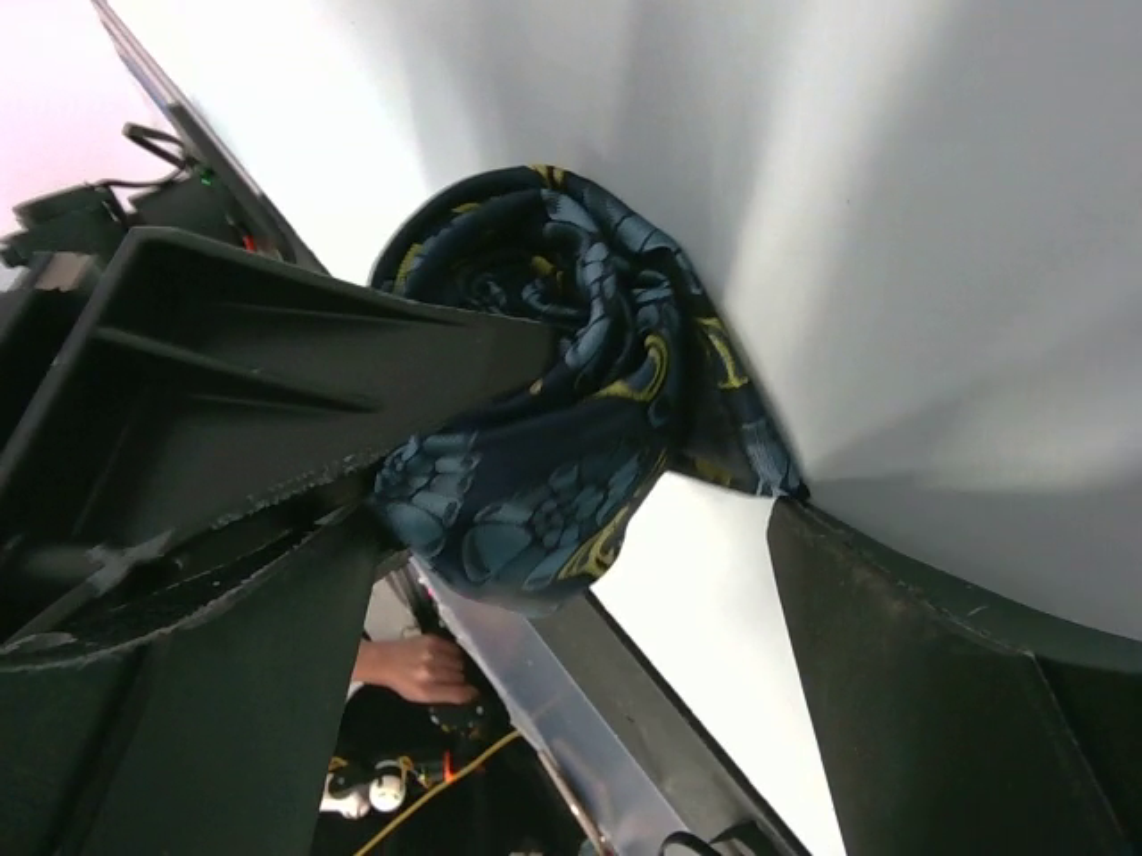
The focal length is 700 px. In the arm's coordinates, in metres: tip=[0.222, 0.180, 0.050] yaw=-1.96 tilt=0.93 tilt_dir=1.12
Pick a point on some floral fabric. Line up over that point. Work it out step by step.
Floral fabric: at (518, 500)
Spot straight below the gripper: (692, 416)
Offset right in the image ≈ 0.006 m, after correcting for the viewing angle (in raw pixels, the point is left of the landing spot)
Offset up in the image ≈ 0.019 m, after correcting for the viewing angle (in raw pixels, the point is below the landing spot)
Image right, in the arm's axes = (cos(yaw), sin(yaw)) = (cos(-1.96), sin(-1.96)) = (-0.379, -0.925)
Image up, in the arm's axes = (-sin(yaw), cos(yaw)) = (0.925, -0.379)
Move = offset right * image right + offset up * image up = 0.006 * (-0.379, -0.925) + 0.019 * (0.925, -0.379) = (0.015, -0.013) m
Target = tip + move = (0.222, 0.180) + (0.015, -0.013) = (0.237, 0.167) m
Length of the move = sqrt(0.015^2 + (-0.013)^2) = 0.01985 m
Already lined up (within 0.02 m)? 0.01985 < 0.02, so yes
